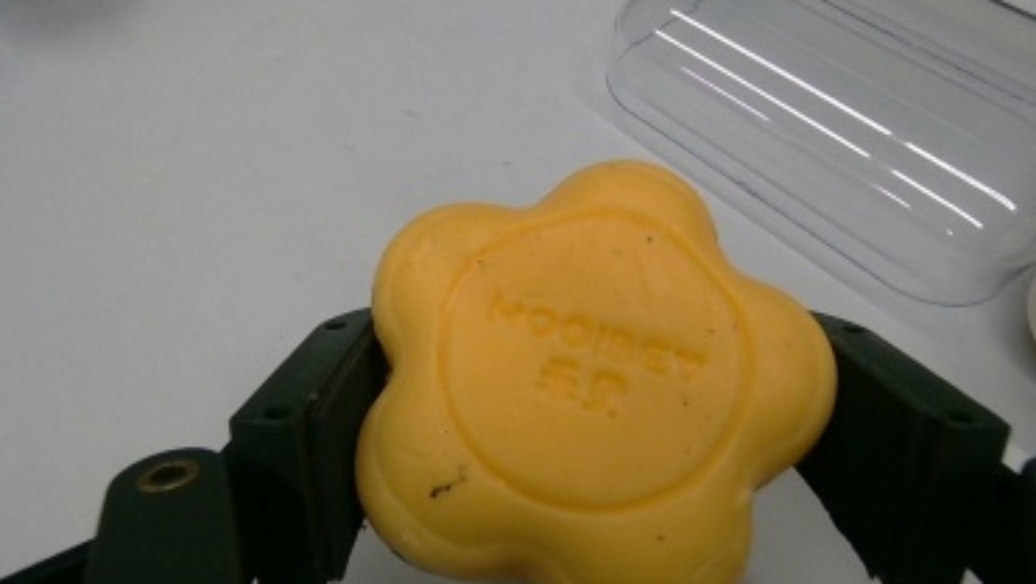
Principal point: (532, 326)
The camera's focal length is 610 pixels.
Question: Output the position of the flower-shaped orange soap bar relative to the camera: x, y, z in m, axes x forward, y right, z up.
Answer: (0.064, 0.008, -0.007)

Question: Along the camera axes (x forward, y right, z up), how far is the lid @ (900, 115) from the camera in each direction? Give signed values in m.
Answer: (0.186, 0.114, 0.065)

